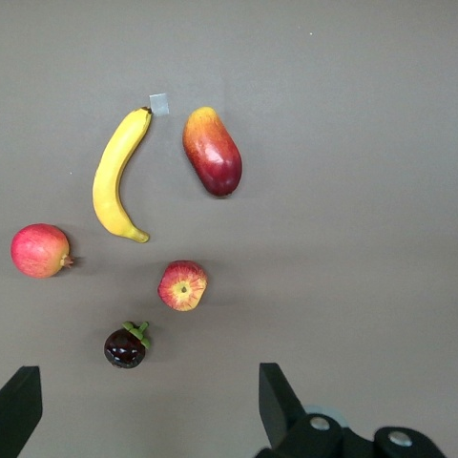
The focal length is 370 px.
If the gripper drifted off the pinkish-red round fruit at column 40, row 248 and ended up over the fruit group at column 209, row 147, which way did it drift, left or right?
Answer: Right.
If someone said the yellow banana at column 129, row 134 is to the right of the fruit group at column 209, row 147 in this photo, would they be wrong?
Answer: Yes.
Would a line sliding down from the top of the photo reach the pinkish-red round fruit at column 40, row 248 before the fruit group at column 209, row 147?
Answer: No.
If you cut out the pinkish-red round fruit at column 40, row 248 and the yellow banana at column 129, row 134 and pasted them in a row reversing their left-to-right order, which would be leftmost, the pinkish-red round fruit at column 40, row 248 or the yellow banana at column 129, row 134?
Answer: The yellow banana.
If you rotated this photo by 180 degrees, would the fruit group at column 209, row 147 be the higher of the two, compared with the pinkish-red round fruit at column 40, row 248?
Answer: No.
